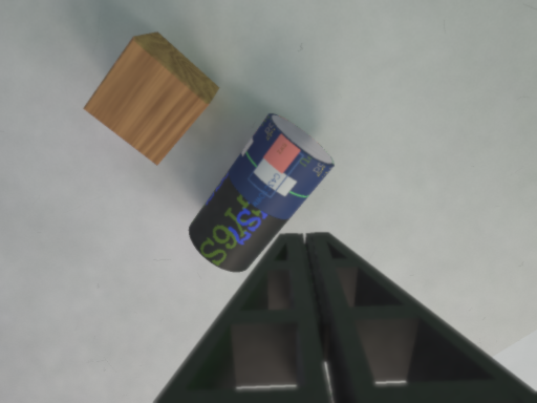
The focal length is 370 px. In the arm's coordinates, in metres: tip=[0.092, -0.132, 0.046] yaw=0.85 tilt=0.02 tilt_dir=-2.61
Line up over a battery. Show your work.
Battery: at (259, 194)
Where the gripper would land: (294, 185)
Gap right in the picture ≈ -0.014 m
Gap up in the picture ≈ -0.004 m
Picture right, in the arm's axes = (cos(yaw), sin(yaw)) = (cos(0.85), sin(0.85)) = (0.660, 0.751)
Picture up, in the arm's axes = (-sin(yaw), cos(yaw)) = (-0.751, 0.660)
Move = gap right * picture right + gap up * picture up = -0.014 * (0.660, 0.751) + (-0.004) * (-0.751, 0.660) = (-0.006, -0.013) m
Goal = tip + move = (0.092, -0.132) + (-0.006, -0.013) = (0.086, -0.145) m
Length of the move = sqrt((-0.006)^2 + (-0.013)^2) = 0.014 m
Already lined up (within 0.02 m)? 0.014 < 0.02, so yes
